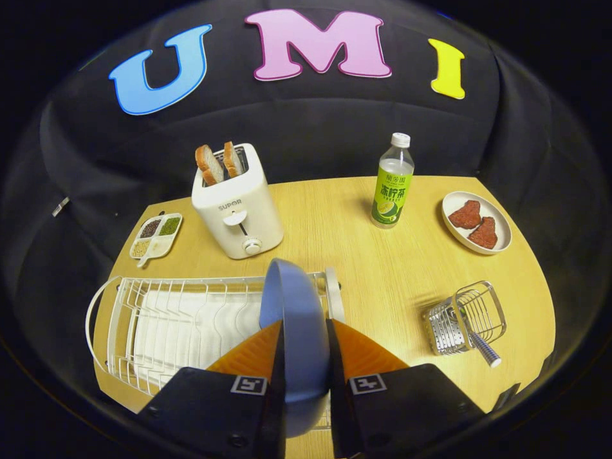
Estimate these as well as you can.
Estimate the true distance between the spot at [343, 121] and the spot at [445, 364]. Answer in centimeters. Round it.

63 centimeters

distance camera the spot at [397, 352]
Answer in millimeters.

238 millimeters

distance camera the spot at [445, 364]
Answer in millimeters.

200 millimeters

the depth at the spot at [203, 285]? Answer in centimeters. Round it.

33 centimeters

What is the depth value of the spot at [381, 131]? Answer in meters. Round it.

0.50 meters

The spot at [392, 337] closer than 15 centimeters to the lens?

no

